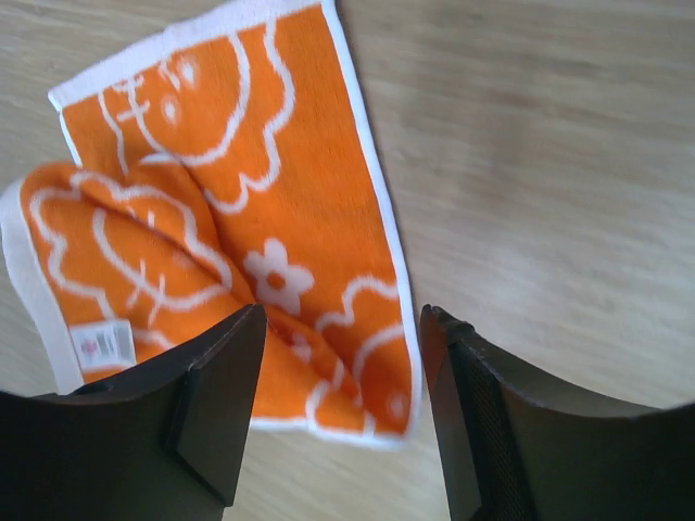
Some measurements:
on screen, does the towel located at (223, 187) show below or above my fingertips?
above
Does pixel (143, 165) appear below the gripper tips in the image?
no
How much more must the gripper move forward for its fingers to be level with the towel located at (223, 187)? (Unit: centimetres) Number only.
12.6
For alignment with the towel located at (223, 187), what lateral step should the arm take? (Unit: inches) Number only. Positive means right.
-3.1
